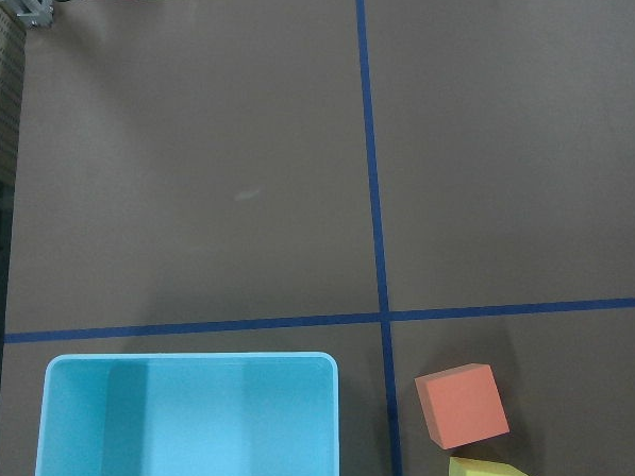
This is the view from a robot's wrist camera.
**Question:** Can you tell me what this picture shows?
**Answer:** It shows a grey-brown surface crossed by blue lines, with a light blue bin, a reddish block and part of a yellow object near the bottom.

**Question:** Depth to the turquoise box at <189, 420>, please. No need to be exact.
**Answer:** 20 inches

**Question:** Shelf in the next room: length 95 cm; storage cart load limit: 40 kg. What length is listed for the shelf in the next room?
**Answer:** The shelf's listed length is 95 cm.

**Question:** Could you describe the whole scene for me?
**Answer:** A mostly bare grey-brown surface is divided by two crossing blue lines. At the lower left is an open light blue container that looks empty, and at the lower right are a salmon-red block and a yellow object cut off by the bottom edge. A bit of grey equipment peeks in at the top left corner.

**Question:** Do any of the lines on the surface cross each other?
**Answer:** Yes, two of the lines cross.

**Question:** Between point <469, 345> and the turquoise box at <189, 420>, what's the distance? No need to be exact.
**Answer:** 12 inches

